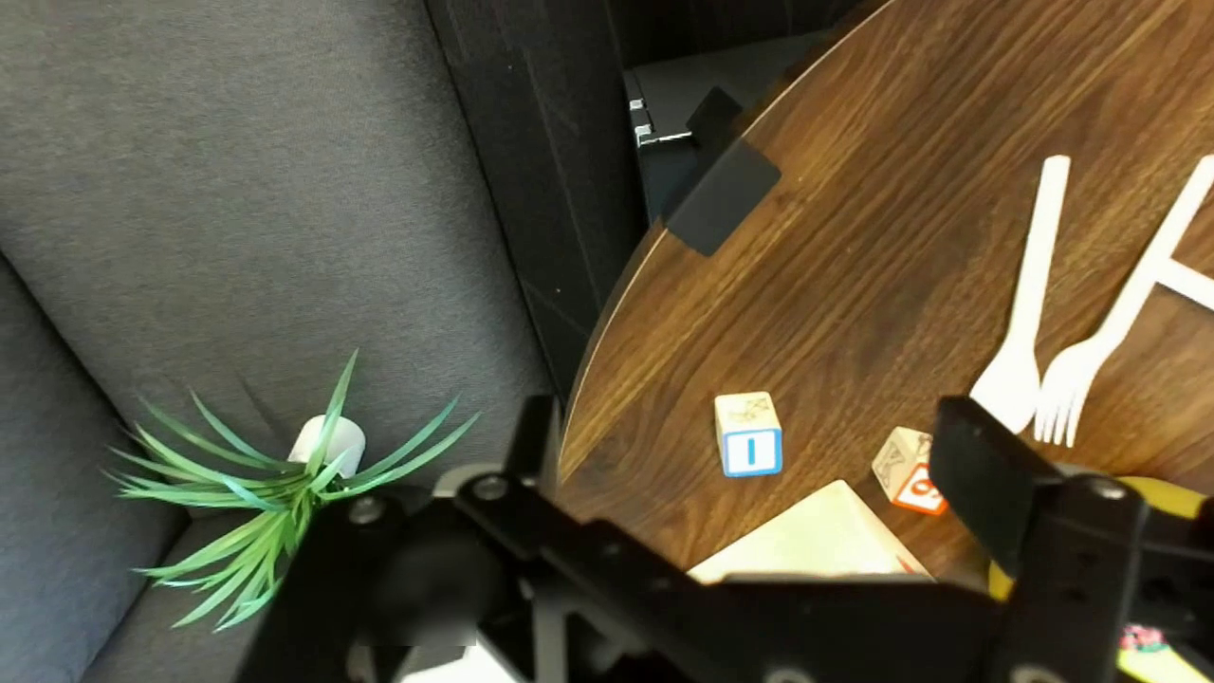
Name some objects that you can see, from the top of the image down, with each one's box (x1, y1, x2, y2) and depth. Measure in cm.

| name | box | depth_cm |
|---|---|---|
| gray sofa | [0, 0, 550, 683] | 94.2 |
| black plastic clamp | [662, 87, 782, 256] | 30.8 |
| white plastic fork | [1034, 156, 1214, 447] | 36.2 |
| white plastic fork | [970, 156, 1070, 434] | 36.0 |
| green potted plant | [105, 351, 479, 630] | 100.4 |
| wooden letter block | [714, 392, 782, 477] | 34.5 |

